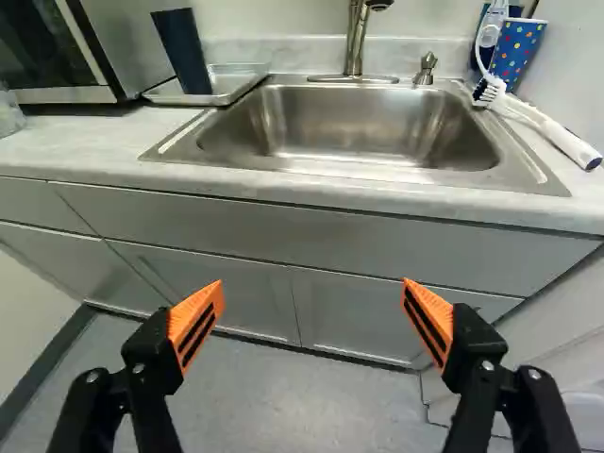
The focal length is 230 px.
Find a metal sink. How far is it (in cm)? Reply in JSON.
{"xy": [354, 126], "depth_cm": 68.4}
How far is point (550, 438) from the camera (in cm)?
7.5
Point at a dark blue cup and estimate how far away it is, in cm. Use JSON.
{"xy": [181, 53], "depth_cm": 49.9}
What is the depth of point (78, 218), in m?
0.479
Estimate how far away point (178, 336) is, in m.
0.122
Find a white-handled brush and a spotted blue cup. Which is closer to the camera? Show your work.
White-handled brush: at (558, 137), depth ≈ 35.3 cm
Spotted blue cup: at (517, 49), depth ≈ 47.6 cm
Comparison: 35.3 < 47.6
Closer to the camera: white-handled brush
